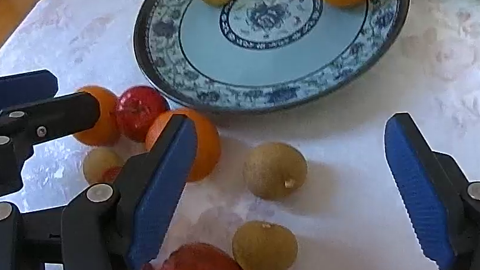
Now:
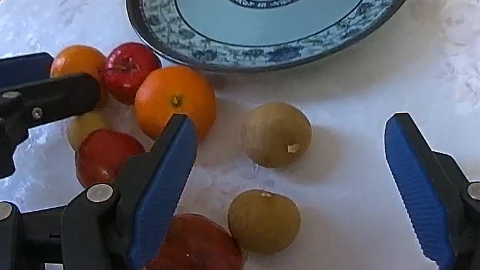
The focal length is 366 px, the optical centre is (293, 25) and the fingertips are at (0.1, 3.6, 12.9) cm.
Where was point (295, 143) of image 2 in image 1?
[291, 179]
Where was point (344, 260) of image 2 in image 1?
out of view
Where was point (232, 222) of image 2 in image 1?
[236, 250]
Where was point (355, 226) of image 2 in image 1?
[347, 252]
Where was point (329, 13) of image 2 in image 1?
[324, 53]
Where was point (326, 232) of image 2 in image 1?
[321, 257]
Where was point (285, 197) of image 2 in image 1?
[283, 227]
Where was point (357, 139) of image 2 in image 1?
[349, 172]
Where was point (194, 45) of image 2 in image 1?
[199, 86]
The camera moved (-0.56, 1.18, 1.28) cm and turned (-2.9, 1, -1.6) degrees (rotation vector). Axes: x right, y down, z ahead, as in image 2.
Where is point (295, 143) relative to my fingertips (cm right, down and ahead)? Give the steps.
Same point in image 1: (291, 179)
Lens distortion: large, but it has little effect on this depth
Corrected for the turn = (291, 179) rotated by (2.9, -1, 1.6) degrees = (281, 157)
Parallax in x = 281 − 295 = -14 px
Pixels from centre = 281 − 293 = -12 px
Depth = (focal length × move right − pixels from centre × move ahead) ÷ parallax = (366 × (-0.56) − (-12) × 1.28) ÷ (-14) = (-204.96 − (-15.36)) ÷ (-14) = -189.6 ÷ (-14) = 13.5 cm
Right of the camera ≈ 0.1 cm
Down from the camera ≈ 4.6 cm
From the fingertips = (right, down, depth) − fingertips = (0.1, 4.6, 13.5) − (0.1, 3.6, 12.9) = (0.0, 1.0, 0.6) cm
Between the fingers? maybe
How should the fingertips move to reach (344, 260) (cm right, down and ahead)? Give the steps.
Same point in image 1: out of view, so can't triangulate
Depth ≈ 11.2 cm
Right of the camera ≈ 1.8 cm
Down from the camera ≈ 8.5 cm
From the fingertips = (right, down, depth) − fingertips = (1.8, 8.5, 11.2) − (0.1, 3.6, 12.9) = (1.7, 4.9, -1.7) cm
Between the fingers? no
